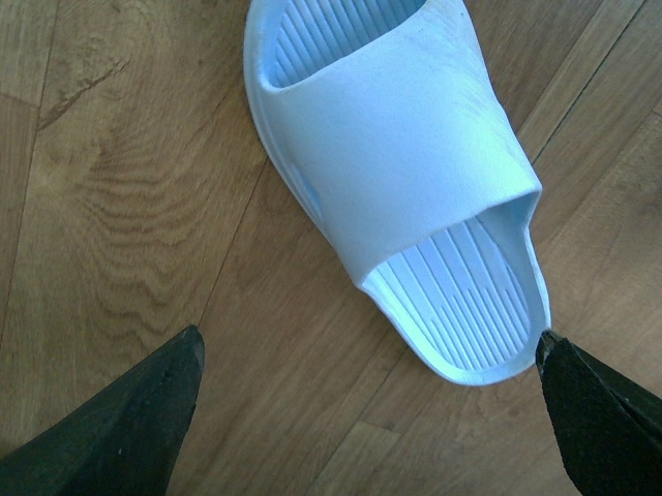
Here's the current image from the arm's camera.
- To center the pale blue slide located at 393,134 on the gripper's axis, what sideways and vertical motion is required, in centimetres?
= right: 1.4 / up: 3.3
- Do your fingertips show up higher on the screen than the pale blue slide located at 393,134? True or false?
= False.
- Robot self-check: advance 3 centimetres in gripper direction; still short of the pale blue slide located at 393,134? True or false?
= True.
